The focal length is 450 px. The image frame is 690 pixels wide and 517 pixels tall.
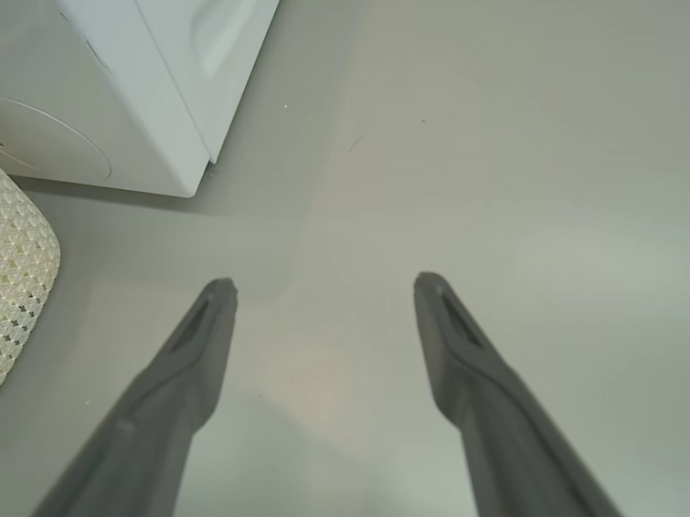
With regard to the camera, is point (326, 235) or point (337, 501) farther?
point (326, 235)

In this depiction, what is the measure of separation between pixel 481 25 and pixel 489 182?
0.21m

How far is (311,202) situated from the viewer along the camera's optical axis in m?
0.40

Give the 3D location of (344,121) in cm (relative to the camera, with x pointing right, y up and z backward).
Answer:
(-0.1, 13.4, -43.5)

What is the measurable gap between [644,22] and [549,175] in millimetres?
248

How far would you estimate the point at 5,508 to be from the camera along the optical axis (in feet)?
1.00

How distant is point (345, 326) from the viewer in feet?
1.15

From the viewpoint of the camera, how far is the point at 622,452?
312 mm

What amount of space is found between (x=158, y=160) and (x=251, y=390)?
0.19 m

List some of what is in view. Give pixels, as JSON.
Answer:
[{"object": "washing machine", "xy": [172, 23]}]

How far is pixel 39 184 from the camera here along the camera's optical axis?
41.0cm

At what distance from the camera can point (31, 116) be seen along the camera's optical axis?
0.29 metres

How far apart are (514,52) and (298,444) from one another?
1.410 feet

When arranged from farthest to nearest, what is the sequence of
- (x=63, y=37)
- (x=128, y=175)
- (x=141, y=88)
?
(x=128, y=175), (x=141, y=88), (x=63, y=37)

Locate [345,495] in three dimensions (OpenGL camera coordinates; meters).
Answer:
(0.000, -0.154, -0.305)

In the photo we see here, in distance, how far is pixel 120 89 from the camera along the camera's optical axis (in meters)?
0.27

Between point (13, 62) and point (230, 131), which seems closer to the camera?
point (13, 62)

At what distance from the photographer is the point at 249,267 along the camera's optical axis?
1.223 feet
